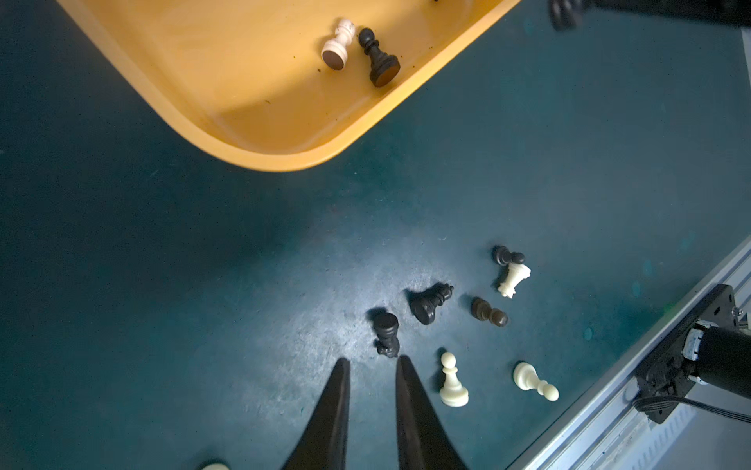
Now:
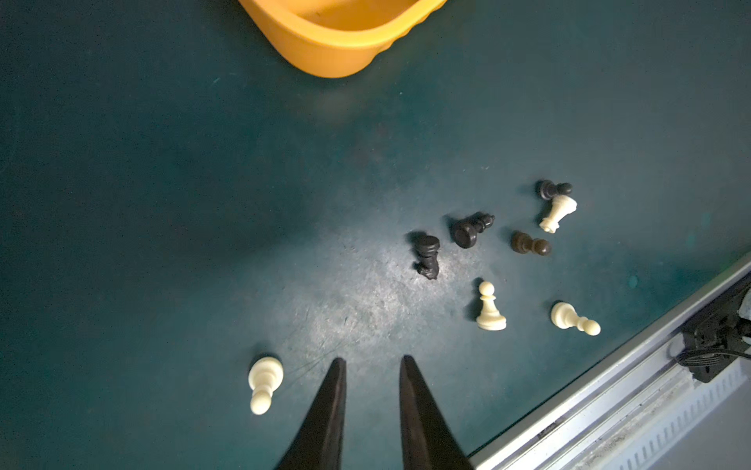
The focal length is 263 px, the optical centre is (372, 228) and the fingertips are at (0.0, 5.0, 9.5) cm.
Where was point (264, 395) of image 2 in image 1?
out of view
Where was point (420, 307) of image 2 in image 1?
[382, 386]
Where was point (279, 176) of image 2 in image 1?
[226, 266]
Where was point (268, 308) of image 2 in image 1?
[213, 410]
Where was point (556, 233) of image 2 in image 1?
[513, 298]
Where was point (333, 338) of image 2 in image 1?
[289, 432]
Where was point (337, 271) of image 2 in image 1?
[292, 359]
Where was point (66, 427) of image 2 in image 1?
out of view
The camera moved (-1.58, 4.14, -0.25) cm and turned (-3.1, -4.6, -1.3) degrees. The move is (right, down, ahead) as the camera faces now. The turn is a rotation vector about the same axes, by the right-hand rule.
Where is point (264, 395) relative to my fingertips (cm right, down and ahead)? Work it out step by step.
Same point in image 1: out of view, so can't triangulate
Estimated depth ≈ 15.4 cm
Right of the camera ≈ -6.3 cm
Down from the camera ≈ 9.2 cm
From the fingertips = (right, down, depth) - fingertips = (-6.3, 9.2, 15.4) - (0.0, 5.0, 9.5) = (-6.3, 4.2, 5.9) cm
Between the fingers? no
